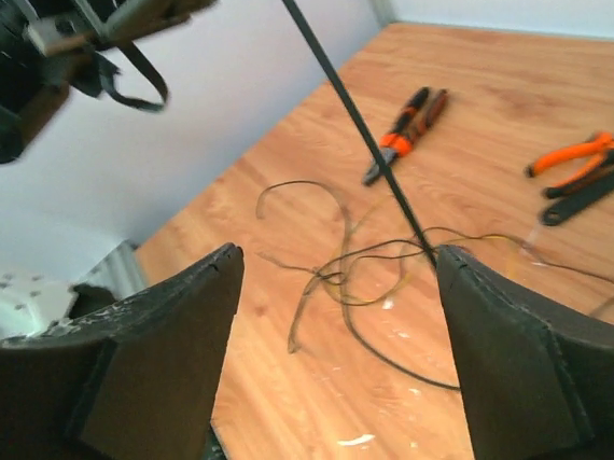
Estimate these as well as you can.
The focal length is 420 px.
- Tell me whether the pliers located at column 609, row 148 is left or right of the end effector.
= right
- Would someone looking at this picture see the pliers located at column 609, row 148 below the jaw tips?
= no
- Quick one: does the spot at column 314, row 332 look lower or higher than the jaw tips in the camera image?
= lower
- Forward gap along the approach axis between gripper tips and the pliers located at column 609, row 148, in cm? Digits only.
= 24.2
